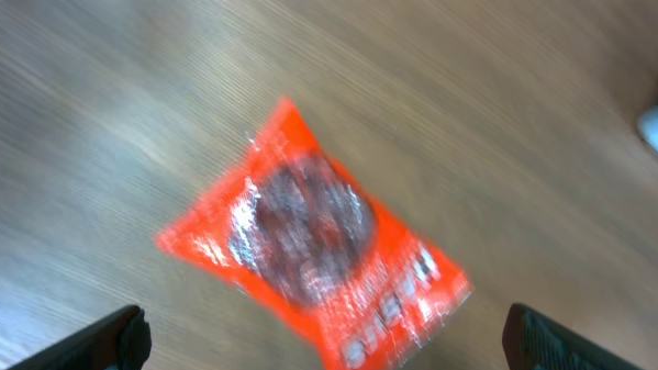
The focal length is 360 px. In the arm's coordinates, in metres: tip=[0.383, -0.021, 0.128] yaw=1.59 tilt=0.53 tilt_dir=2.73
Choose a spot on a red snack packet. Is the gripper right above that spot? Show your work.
Red snack packet: at (286, 231)
Spot straight below the gripper: (274, 254)
Error right in the picture ≈ 0.007 m
Error up in the picture ≈ 0.015 m
Picture right, in the arm's axes = (cos(yaw), sin(yaw)) = (cos(1.59), sin(1.59)) = (-0.019, 1.000)
Picture up, in the arm's axes = (-sin(yaw), cos(yaw)) = (-1.000, -0.019)
Move = error right × picture right + error up × picture up = 0.007 × (-0.019, 1.000) + 0.015 × (-1.000, -0.019) = (-0.015, 0.007) m
Goal = tip + move = (0.383, -0.021) + (-0.015, 0.007) = (0.368, -0.014) m
Length of the move = √((-0.015)² + 0.007²) = 0.017 m
Lined up (within 0.02 m)? 0.017 < 0.02, so yes
